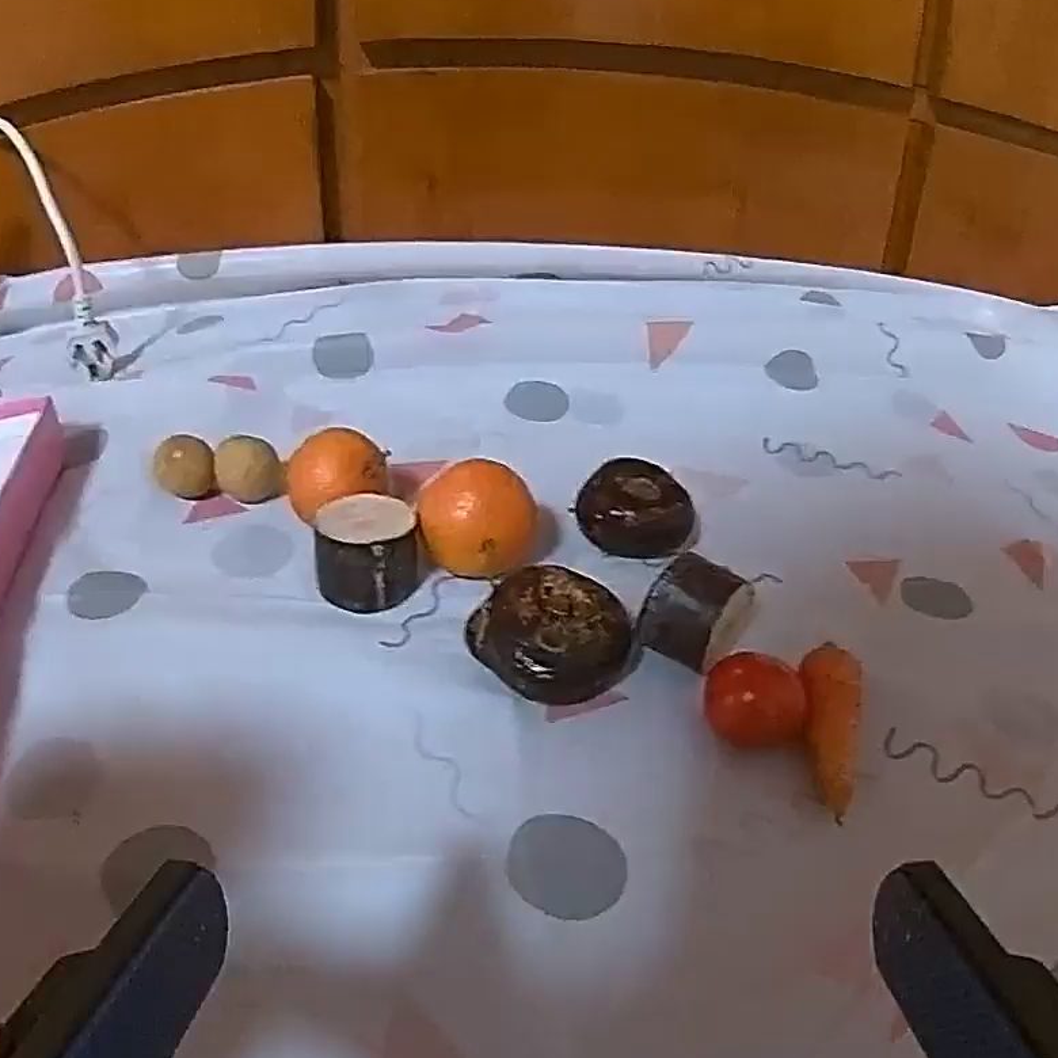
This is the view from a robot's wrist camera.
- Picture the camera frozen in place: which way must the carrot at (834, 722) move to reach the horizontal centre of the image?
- left
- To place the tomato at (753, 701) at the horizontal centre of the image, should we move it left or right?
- left
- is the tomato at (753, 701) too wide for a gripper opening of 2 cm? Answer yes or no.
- yes
